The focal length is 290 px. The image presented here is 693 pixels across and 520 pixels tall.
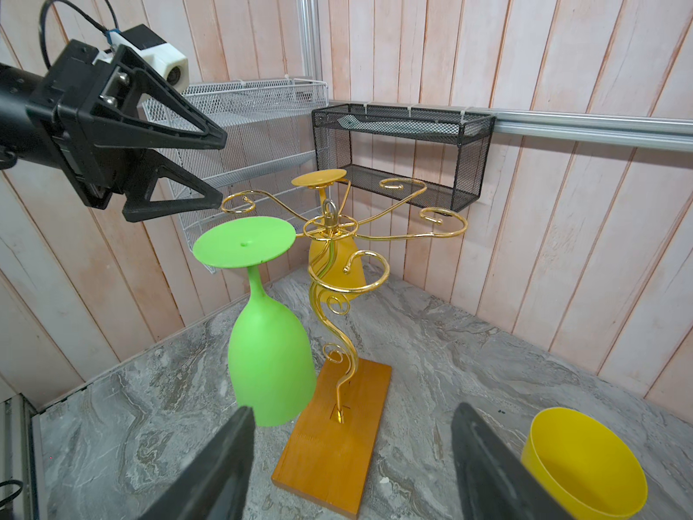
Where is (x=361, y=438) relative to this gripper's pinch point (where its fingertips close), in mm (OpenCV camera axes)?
(20, 194, 332)

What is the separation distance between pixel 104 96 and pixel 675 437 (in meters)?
0.76

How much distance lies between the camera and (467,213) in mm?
611

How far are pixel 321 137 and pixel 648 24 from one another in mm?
530

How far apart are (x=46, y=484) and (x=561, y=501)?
64.0 cm

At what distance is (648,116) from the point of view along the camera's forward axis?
380mm

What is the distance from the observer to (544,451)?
1.000 ft

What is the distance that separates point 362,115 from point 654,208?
0.47m

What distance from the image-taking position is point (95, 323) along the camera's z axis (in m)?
0.60

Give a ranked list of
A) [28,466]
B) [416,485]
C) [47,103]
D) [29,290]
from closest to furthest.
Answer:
[47,103], [416,485], [28,466], [29,290]

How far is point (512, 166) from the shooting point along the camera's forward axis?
0.52 meters

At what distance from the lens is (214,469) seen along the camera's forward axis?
7.0 centimetres

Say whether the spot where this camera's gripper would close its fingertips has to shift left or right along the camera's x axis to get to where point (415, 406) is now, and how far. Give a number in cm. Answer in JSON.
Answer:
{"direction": "right", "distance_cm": 11.3}

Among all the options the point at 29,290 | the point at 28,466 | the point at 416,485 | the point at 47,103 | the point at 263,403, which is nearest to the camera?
the point at 47,103

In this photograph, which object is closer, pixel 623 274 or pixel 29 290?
pixel 623 274

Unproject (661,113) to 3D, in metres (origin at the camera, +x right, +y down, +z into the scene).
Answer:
(0.415, -0.179, 0.371)

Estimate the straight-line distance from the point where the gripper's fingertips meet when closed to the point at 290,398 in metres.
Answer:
0.21

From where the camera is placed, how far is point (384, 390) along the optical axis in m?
0.49

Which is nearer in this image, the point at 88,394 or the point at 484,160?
the point at 484,160

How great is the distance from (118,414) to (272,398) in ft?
1.34

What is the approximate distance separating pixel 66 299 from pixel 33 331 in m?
0.07

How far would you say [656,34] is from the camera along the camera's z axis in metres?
0.35

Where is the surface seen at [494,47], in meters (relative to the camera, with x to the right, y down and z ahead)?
(0.248, -0.331, 0.474)

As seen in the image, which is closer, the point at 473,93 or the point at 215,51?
the point at 473,93

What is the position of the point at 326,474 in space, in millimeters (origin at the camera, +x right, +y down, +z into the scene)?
(-27, 268, 393)

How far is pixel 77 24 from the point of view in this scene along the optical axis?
0.44 meters

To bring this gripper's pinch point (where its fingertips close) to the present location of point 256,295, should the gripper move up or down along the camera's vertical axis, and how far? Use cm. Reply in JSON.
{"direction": "up", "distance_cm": 2.1}
